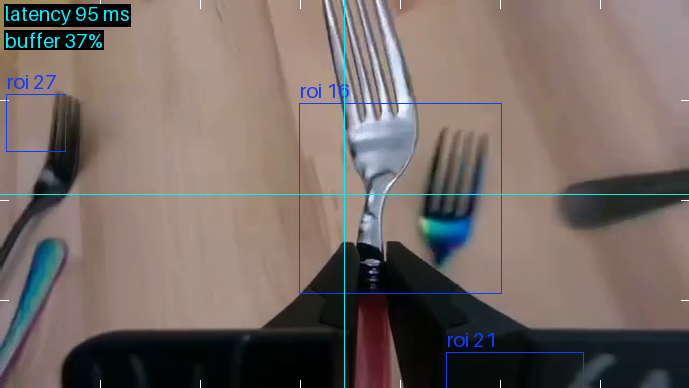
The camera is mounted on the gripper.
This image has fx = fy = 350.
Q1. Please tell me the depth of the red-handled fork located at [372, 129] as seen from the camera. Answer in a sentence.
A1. The range from the camera to the red-handled fork located at [372, 129] is 115 millimetres.

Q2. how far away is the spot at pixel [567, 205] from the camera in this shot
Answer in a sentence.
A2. The distance between the camera and the spot at pixel [567, 205] comes out to 155 millimetres.

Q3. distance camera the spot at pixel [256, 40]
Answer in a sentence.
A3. Seen from the camera, the spot at pixel [256, 40] lies at a depth of 212 millimetres.

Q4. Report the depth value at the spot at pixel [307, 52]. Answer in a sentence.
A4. The spot at pixel [307, 52] is at a depth of 203 millimetres.

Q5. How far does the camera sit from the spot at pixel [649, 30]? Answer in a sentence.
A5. The depth of the spot at pixel [649, 30] is 167 millimetres.

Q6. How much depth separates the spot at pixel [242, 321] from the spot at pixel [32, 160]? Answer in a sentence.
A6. Behind the spot at pixel [242, 321], at a greater camera distance, sits the spot at pixel [32, 160], by 54 millimetres.

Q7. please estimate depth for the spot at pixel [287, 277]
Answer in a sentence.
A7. The spot at pixel [287, 277] sits 172 millimetres from the camera.

